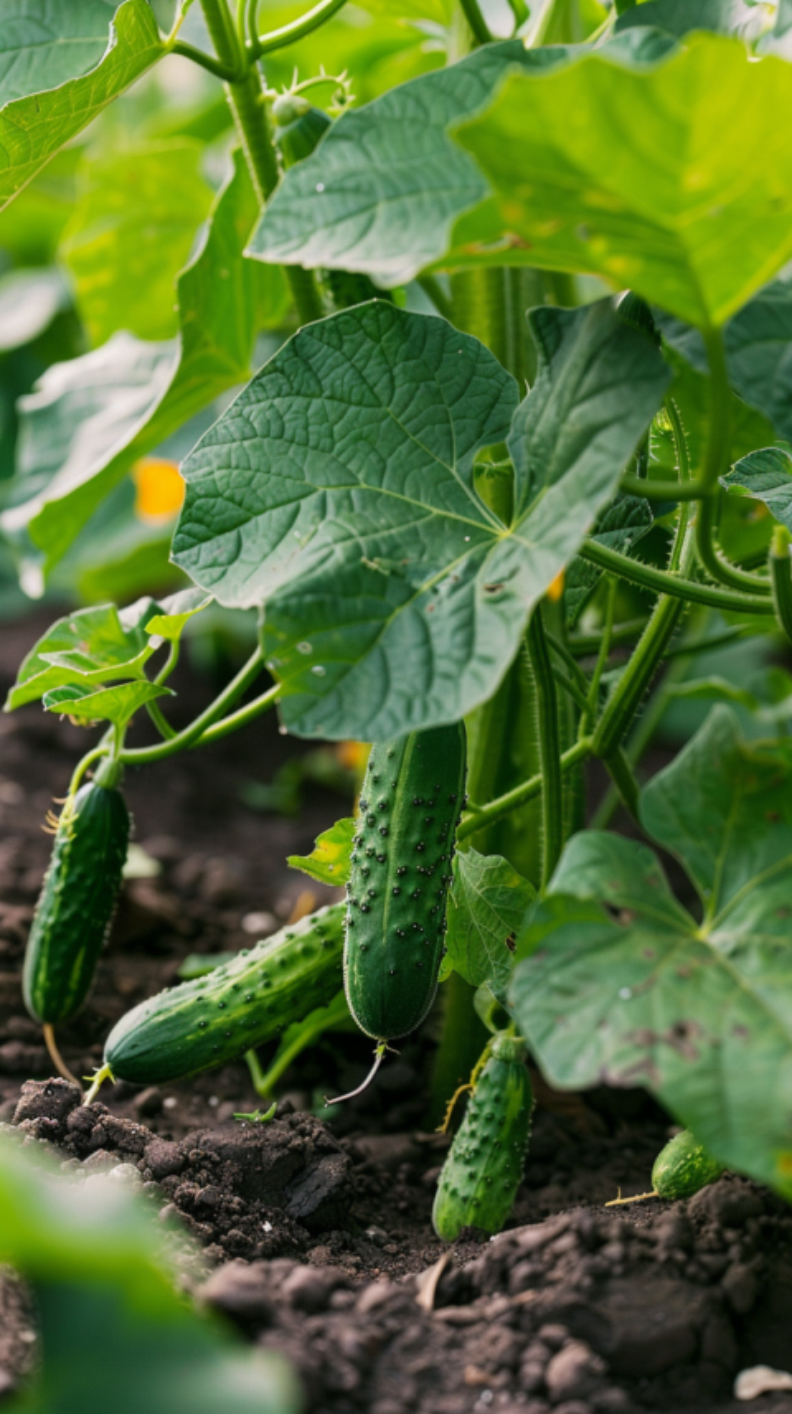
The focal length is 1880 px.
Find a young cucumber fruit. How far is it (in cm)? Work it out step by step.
Location: (403, 878)
Endpoints: (380, 1040), (423, 733)
Size in the image = sqrt((423 - 380)^2 + (1040 - 733)^2) = 310 px
Actual size ≈ 10.7 cm
Depth = focal length * actual size / size in the image = 1880 * 10.7 / 310 = 64.9 cm
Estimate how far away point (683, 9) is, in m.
0.628
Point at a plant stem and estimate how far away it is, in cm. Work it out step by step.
Location: (546, 746)
Endpoints: (537, 604), (546, 885)
Size in the image = sqrt((546 - 537)^2 + (885 - 604)^2) = 281 px
Actual size ≈ 9.8 cm
Depth = focal length * actual size / size in the image = 1880 * 9.8 / 281 = 65.6 cm
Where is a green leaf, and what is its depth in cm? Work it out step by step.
Location: (406, 504)
Endpoints: (268, 622), (624, 325)
Size in the image = sqrt((624 - 268)^2 + (622 - 325)^2) = 464 px
Actual size ≈ 14.9 cm
Depth = focal length * actual size / size in the image = 1880 * 14.9 / 464 = 60.4 cm
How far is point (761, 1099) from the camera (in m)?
0.515
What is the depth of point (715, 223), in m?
0.530
